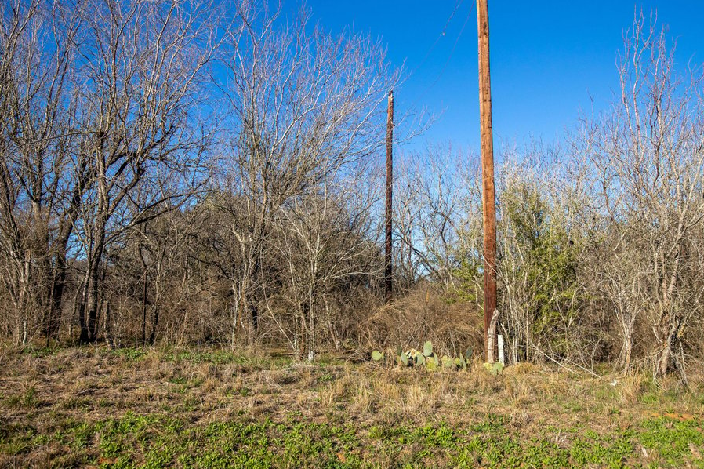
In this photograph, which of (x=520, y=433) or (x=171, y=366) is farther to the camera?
(x=171, y=366)

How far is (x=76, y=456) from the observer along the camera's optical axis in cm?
495

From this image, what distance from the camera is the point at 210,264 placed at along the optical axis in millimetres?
15270

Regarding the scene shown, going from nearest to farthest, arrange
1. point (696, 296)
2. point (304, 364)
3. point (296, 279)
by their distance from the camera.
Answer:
point (696, 296) < point (304, 364) < point (296, 279)

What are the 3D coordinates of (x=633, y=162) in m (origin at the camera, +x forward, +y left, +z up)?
(8.87, -5.19, 1.32)

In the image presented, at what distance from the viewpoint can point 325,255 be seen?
495 inches

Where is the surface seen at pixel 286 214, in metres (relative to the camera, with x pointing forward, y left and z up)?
(13.12, 1.63, 0.54)

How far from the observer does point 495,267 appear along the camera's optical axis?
10.1 meters

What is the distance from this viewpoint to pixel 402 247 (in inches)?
750

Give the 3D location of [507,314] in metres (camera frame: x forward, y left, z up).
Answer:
(11.12, -3.45, -1.76)

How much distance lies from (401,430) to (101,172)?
856 cm

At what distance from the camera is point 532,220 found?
38.5 feet

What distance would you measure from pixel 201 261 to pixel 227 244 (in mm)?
858

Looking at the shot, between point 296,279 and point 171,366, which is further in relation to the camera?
point 296,279

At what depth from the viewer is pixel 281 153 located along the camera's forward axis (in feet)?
48.3

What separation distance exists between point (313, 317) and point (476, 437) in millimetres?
6505

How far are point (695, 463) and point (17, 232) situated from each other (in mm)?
11687

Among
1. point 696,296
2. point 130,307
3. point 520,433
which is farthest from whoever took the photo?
point 130,307

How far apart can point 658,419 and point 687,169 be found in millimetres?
4544

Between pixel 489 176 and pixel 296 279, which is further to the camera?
pixel 296 279

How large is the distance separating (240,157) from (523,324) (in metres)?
8.91

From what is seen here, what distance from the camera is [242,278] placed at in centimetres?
1382

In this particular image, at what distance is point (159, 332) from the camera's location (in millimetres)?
14087
